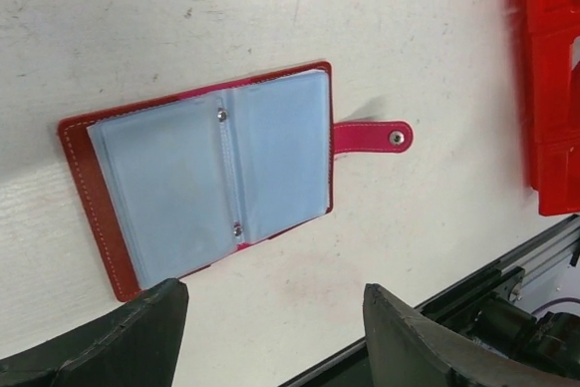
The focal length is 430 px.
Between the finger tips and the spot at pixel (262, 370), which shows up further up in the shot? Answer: The finger tips
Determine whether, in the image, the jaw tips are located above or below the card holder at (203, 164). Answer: Below
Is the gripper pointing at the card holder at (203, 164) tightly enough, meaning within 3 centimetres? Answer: No
